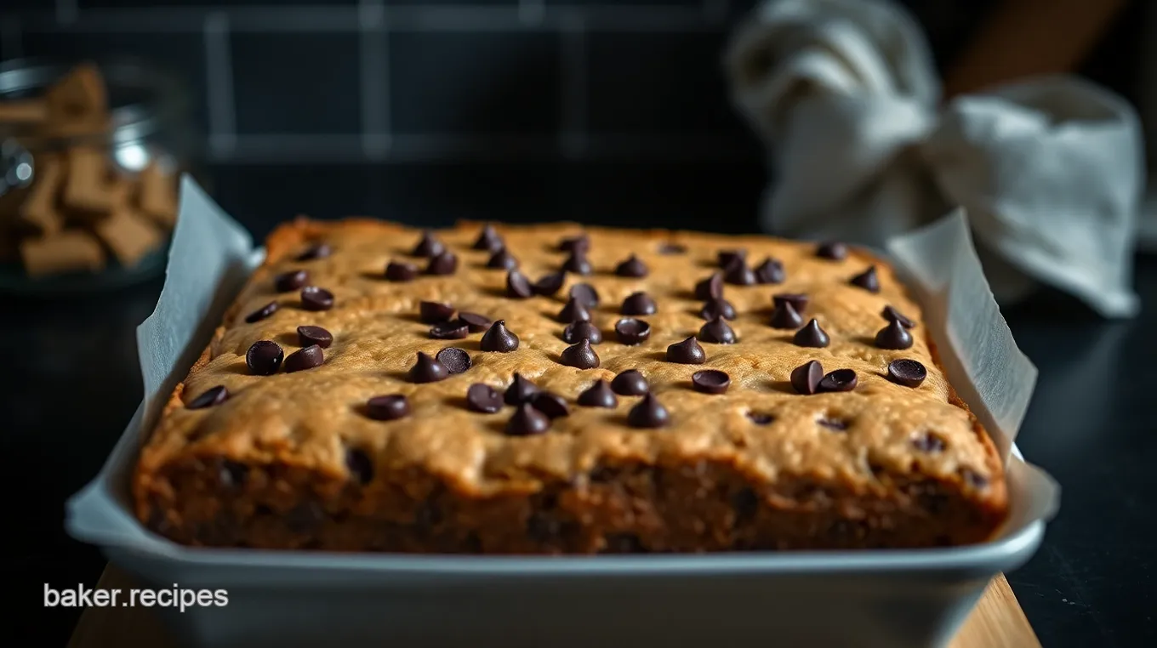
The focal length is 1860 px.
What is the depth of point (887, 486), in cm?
45.6
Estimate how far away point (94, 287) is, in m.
0.653
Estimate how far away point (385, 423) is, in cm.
46.3
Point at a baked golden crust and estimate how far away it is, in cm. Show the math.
Position in the image: (584, 448)
Edges: (168, 406), (980, 427)
Size in the image = √((980 − 168)² + (427 − 406)²) = 812 px
Actual size ≈ 20.0 cm
Distance from the camera = focal length × actual size ÷ size in the image = 1860 × 20.0 ÷ 812 = 45.8 cm
